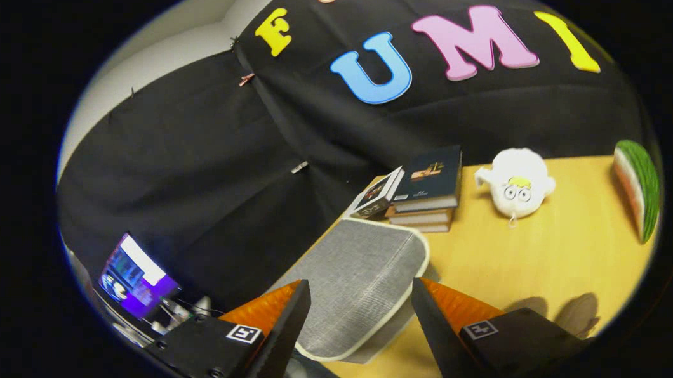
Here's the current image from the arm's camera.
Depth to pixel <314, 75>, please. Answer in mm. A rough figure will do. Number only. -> 854
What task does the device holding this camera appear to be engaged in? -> The gripper appears to be positioned with its jaws open, possibly to handle items on the table.
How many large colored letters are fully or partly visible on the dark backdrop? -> There are four large colored letters visible on the backdrop.
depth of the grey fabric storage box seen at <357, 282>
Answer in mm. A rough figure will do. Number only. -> 269
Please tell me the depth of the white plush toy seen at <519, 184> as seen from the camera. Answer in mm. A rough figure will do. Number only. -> 324
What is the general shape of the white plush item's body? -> Roughly round
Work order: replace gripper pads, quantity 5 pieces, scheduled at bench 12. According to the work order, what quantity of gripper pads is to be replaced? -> The work order specifies a quantity of 5 pieces.
